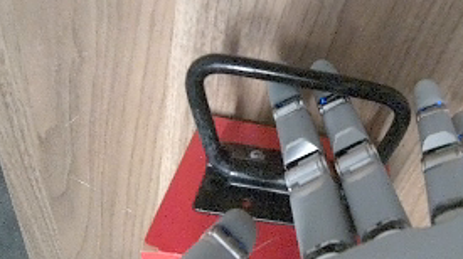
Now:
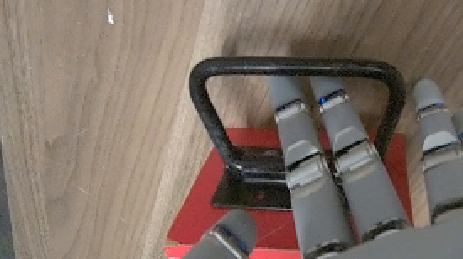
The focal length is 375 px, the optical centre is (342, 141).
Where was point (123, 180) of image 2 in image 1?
[123, 168]
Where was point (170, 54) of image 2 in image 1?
[151, 22]
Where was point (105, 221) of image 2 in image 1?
[111, 213]
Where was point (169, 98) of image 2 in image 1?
[157, 73]
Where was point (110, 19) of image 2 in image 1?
out of view
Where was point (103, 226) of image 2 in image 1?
[110, 218]
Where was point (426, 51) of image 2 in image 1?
out of view
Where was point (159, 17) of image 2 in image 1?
out of view
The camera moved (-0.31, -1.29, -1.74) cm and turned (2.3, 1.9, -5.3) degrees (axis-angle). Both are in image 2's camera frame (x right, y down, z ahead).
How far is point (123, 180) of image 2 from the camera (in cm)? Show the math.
Match in image 1: (123, 168)
Lens distortion: small
Corrected for the turn = (123, 168) rotated by (-2.3, -1.9, 5.3) degrees = (103, 162)
Parallax in x = 103 - 123 = -20 px
Pixels from centre = 103 - 342 = -239 px
Depth = (focal length × move right - pixels from centre × move ahead) / parallax = (375 × (-0.31) - (-239) × (-1.74)) / (-20) = (-116.25 - 415.86) / (-20) = -532.11 / (-20) = 26.6 cm
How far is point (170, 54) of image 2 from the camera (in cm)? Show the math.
Match in image 1: (151, 22)
Lens distortion: small, but non-square pixels can throw off triangulation
Depth by eye ≈ 20.6 cm
